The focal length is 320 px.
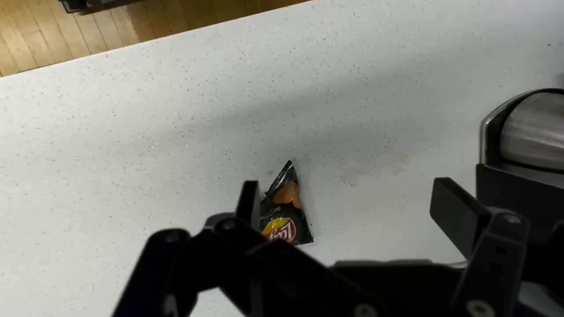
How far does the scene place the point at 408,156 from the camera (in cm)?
57.9

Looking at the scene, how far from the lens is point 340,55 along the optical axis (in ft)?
1.598

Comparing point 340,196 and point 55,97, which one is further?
point 340,196

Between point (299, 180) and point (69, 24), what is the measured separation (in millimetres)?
1065

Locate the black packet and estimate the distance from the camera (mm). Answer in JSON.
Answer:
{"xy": [291, 211], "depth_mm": 514}

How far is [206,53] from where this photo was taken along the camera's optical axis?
43.8 cm

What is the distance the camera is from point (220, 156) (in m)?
0.488

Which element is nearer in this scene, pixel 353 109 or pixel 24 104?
pixel 24 104

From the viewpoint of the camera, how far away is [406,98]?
541 millimetres

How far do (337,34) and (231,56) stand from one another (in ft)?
0.528

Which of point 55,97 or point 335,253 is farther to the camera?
point 335,253

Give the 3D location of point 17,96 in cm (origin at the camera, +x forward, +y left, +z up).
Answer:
(39.7, 32.9, 7.2)

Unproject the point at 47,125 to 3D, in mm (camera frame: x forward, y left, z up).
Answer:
(415, 307, 38)

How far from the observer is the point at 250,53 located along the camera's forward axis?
17.81 inches

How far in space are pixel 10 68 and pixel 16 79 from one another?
37.55 inches

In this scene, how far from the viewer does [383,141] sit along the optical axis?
21.86 inches

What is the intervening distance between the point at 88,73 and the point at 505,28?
0.650m

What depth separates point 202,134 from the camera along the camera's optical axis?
0.470 m
